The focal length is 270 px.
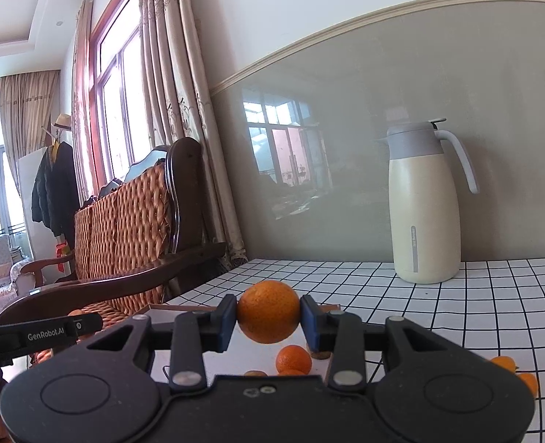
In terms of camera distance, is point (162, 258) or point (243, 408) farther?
point (162, 258)

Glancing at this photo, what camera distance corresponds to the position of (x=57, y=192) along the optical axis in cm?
175.3

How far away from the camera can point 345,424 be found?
0.04m

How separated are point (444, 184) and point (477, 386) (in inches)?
16.50

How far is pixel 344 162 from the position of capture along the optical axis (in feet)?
1.99

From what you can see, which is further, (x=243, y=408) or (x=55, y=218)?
(x=55, y=218)

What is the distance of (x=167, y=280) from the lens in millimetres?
636

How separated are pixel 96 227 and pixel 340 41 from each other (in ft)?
4.58

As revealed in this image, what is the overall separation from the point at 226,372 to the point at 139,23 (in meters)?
1.29

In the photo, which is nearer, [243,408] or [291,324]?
[243,408]

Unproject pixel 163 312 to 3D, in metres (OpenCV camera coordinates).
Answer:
(-0.187, 0.154, 0.424)

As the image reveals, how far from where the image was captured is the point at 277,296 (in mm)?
126

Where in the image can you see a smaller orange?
(293, 359)

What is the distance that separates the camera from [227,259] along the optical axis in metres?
0.83

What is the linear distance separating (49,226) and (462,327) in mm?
2628

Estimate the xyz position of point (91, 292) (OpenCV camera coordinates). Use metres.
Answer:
(-0.383, 0.146, 0.473)

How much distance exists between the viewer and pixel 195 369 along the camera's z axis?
58 mm

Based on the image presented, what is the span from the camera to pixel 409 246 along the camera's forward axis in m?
0.41
